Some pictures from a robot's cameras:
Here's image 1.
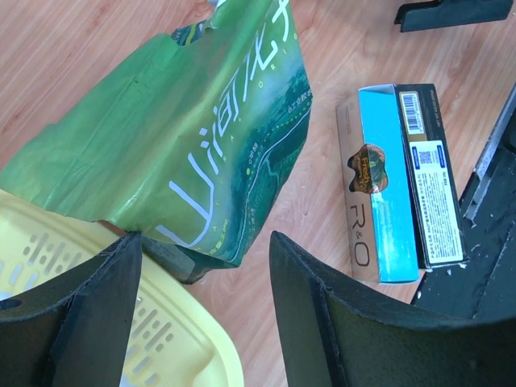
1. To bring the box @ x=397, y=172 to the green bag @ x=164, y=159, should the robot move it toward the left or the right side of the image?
left
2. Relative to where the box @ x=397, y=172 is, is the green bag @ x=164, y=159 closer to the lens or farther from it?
closer
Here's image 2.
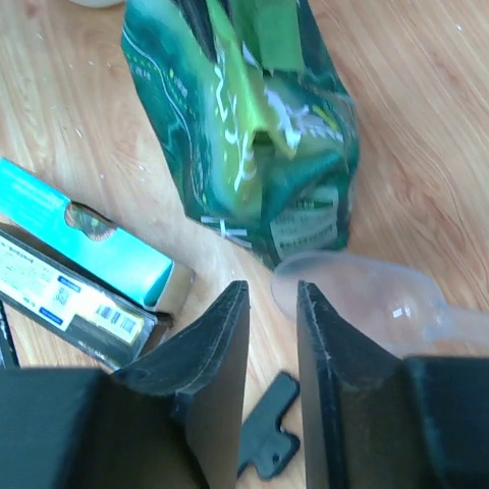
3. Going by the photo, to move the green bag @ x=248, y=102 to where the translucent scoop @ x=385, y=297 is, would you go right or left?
right
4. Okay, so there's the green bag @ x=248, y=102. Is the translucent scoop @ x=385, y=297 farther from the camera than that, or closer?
farther
